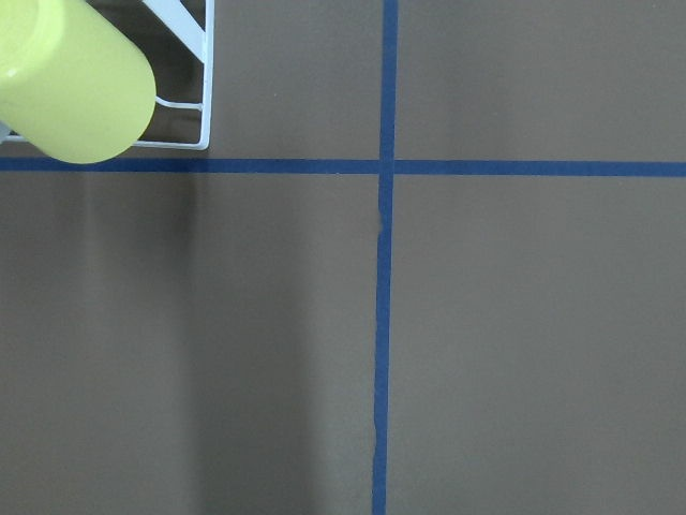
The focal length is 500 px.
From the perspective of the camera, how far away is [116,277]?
13.87 inches

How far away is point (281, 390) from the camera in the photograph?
0.351 metres

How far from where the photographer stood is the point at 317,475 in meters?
0.353

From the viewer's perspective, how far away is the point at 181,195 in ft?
1.136

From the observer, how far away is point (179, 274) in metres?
0.350

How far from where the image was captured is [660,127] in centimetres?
32.8

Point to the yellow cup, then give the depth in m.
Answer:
[70, 79], 0.205 m

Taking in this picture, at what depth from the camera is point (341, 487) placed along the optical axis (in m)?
0.353

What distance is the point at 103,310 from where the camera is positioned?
0.354 m

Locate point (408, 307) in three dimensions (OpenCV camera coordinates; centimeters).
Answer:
(4.5, 3.6, 34.4)

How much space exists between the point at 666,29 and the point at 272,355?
344 mm

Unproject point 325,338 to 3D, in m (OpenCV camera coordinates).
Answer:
(-0.013, 0.058, 0.348)

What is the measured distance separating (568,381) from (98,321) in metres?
0.334

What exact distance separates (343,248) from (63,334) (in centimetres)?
21.1

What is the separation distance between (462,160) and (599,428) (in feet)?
0.684
